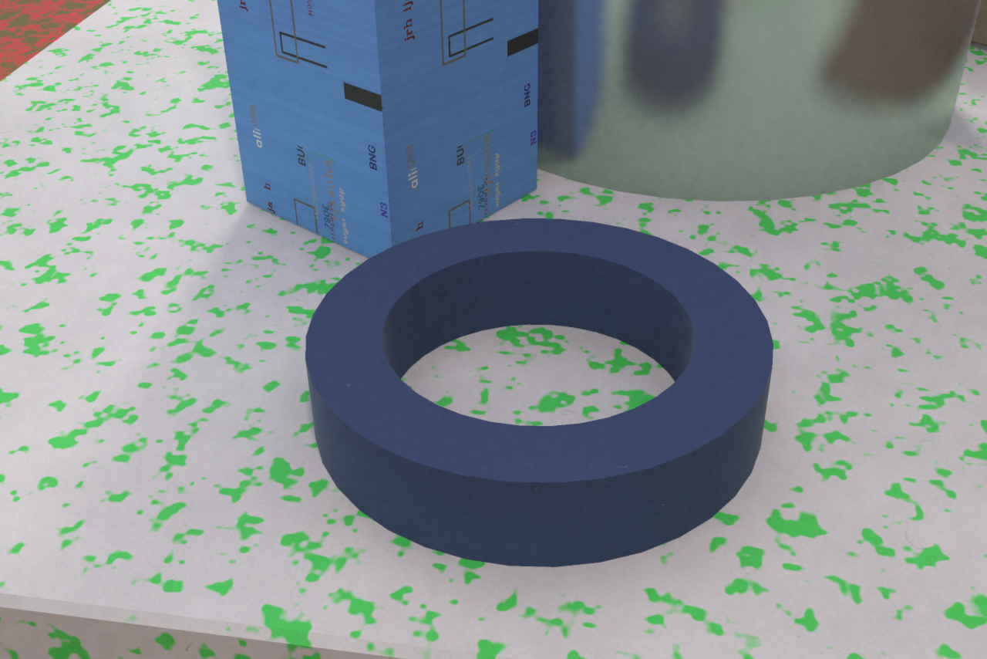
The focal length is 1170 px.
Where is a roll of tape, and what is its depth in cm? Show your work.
Position in the image: (539, 470)
Opposite edges: (309, 392), (768, 392)
Size in pixels = 768 - 309 = 459 px
Actual size ≈ 10.4 cm
Depth = focal length · actual size / size in pixels = 1170 · 10.4 / 459 = 26.5 cm
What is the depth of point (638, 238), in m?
0.322
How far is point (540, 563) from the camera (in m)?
0.252
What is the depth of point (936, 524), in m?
0.261
